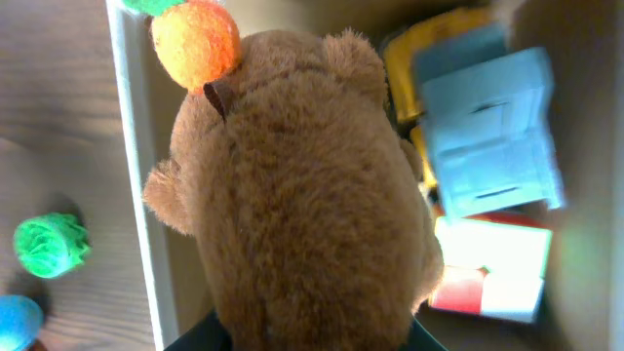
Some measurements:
[request] Camera-to-point at 272,323 range? Use inches. Just the number.
[reply] 2.4
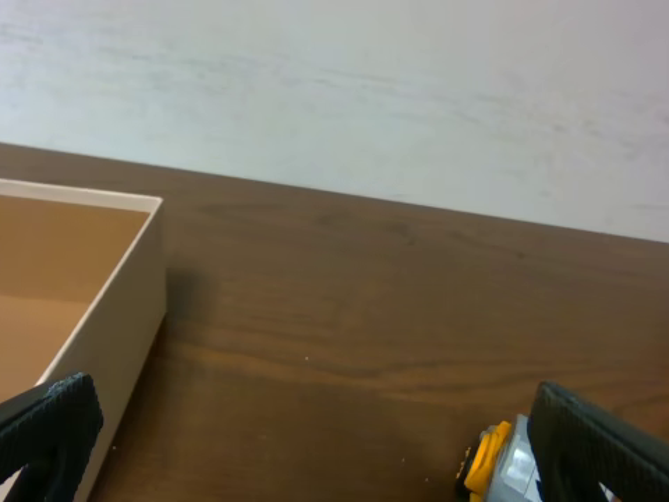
[request] Camera-to-point at 581,414 range? Use inches. Just the number.
[reply] 3.1
